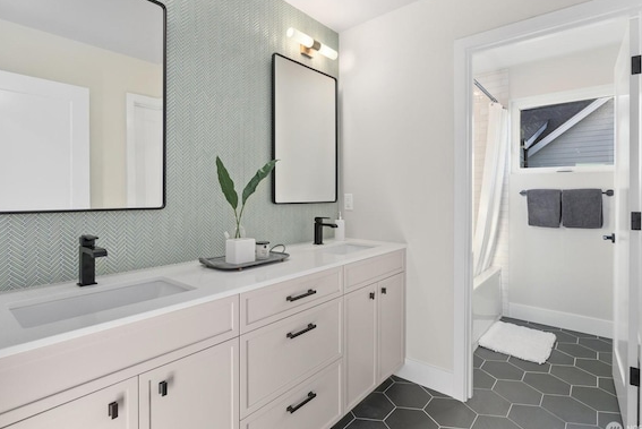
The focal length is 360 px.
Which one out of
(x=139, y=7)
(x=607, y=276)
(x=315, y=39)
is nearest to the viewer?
(x=139, y=7)

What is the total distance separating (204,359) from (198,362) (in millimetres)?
21

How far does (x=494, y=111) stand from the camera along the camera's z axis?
10.4ft

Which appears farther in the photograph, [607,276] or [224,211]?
[607,276]

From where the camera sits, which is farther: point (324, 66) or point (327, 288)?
point (324, 66)

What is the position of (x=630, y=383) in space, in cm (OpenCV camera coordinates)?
(149, 81, 171)

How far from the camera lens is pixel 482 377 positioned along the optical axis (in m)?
2.39

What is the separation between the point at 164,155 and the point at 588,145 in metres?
3.39

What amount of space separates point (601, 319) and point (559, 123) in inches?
68.8

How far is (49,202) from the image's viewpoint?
1360 millimetres

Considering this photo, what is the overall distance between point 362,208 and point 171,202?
1362mm

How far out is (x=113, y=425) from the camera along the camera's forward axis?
102cm

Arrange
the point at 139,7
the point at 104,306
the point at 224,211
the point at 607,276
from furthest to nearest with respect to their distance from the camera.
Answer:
the point at 607,276
the point at 224,211
the point at 139,7
the point at 104,306

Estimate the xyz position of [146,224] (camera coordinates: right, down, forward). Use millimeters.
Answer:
(-794, 46, 1644)

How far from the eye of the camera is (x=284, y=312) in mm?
1509

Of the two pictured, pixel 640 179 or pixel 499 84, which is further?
pixel 499 84

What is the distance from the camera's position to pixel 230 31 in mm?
1957

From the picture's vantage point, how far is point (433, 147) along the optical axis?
7.37 feet

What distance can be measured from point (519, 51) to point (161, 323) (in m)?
3.41

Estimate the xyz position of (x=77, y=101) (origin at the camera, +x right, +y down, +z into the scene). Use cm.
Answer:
(-95, -44, 140)

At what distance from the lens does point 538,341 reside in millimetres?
2894

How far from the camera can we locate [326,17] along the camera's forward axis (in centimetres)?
247

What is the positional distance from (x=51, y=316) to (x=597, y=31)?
374cm
